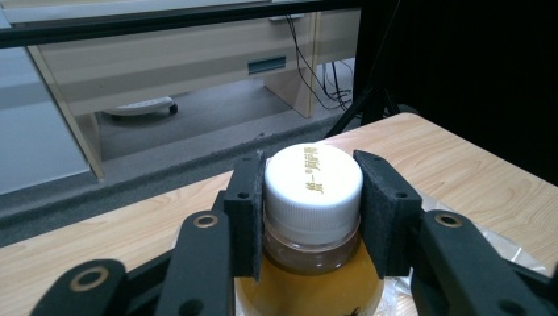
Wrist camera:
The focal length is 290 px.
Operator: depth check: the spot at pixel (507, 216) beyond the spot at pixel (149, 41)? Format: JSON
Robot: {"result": false}
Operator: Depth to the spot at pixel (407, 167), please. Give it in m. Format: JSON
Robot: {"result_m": 0.455}
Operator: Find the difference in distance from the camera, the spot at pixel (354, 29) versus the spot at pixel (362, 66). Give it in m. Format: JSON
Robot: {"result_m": 0.223}
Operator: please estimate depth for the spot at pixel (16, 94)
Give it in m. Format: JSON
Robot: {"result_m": 1.012}
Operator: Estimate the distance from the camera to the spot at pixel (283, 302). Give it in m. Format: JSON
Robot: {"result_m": 0.079}
